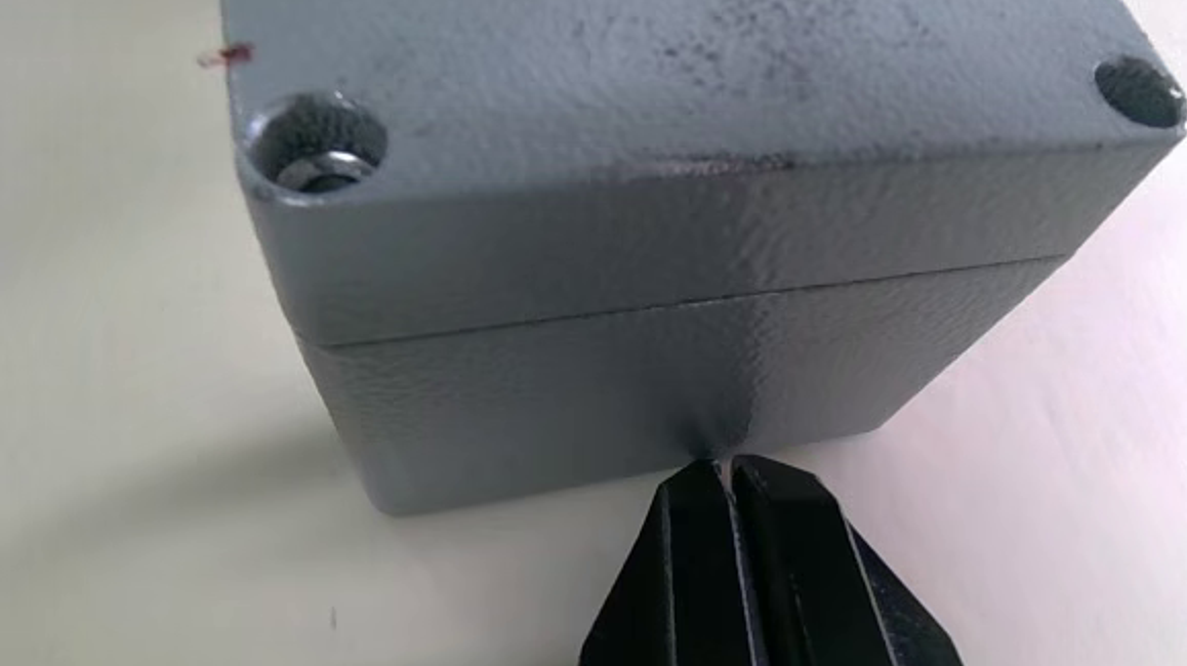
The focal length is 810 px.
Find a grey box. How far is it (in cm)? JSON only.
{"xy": [603, 212], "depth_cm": 5.6}
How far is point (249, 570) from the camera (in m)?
0.10
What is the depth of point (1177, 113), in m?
0.06
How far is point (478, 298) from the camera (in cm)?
6.1
